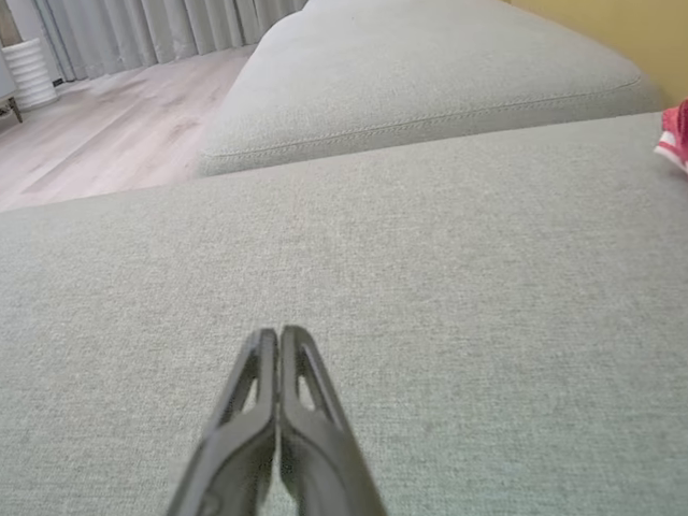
**Which one is less deep in the scene, the spot at 103,399 or the spot at 475,48?**
the spot at 103,399

**Which is at a greater distance from the camera, the spot at 122,498 or the spot at 225,211?**
the spot at 225,211

**Give the depth of the spot at 60,100 relative to the camera. (in cm)**
316.3 centimetres

**At what distance from the camera does the spot at 11,270 appear? (in cm)**
32.4 centimetres

**What depth does the camera see the spot at 147,83 at? (in cm)**
307.0 centimetres

**Roughly how far is the spot at 60,100 from the spot at 475,48 in the actual scene? (in cm)**
317.6 centimetres

